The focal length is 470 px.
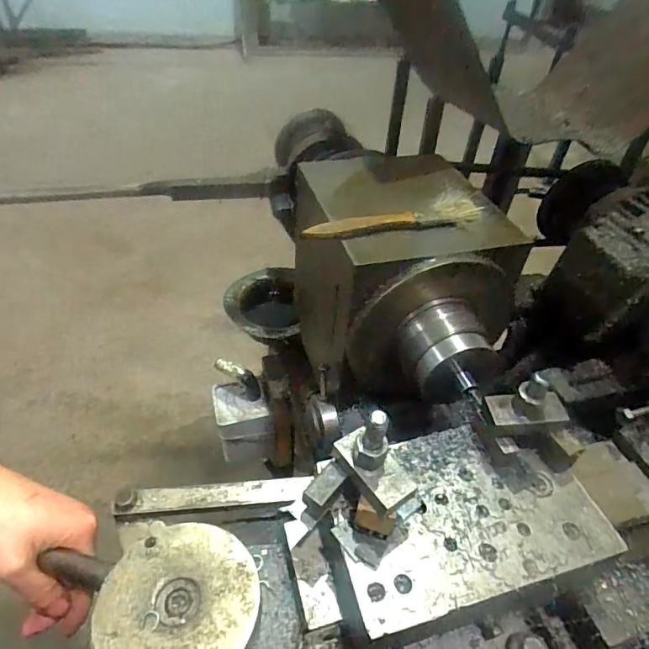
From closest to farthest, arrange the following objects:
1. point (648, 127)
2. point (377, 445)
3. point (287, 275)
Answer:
1. point (377, 445)
2. point (648, 127)
3. point (287, 275)

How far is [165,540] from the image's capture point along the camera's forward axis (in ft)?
1.072

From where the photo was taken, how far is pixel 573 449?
337mm

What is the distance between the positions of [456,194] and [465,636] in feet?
1.092

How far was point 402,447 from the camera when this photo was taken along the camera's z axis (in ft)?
1.168

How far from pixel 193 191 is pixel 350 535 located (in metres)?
0.467

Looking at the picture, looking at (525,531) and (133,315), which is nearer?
(525,531)

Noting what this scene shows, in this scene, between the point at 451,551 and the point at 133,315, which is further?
the point at 133,315

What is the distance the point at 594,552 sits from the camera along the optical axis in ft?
0.997

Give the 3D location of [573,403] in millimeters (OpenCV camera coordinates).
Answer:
(291, 93, 552)

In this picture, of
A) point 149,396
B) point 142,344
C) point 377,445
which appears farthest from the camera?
point 142,344

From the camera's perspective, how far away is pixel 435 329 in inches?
14.63

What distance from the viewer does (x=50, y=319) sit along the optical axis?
6.332ft

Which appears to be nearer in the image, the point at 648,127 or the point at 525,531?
the point at 525,531

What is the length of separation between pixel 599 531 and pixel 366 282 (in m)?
0.231

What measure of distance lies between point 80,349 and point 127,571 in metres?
1.691

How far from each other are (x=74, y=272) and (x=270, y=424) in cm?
173.7

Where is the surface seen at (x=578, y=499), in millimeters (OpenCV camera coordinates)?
(178, 122, 331)

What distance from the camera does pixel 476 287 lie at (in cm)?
39.5

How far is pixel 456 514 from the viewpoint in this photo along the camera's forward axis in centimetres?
31.9

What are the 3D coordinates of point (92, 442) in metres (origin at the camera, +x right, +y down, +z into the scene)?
(-0.702, 0.358, 1.437)

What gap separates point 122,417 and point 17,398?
1.323 ft

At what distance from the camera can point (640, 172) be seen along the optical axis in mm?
592
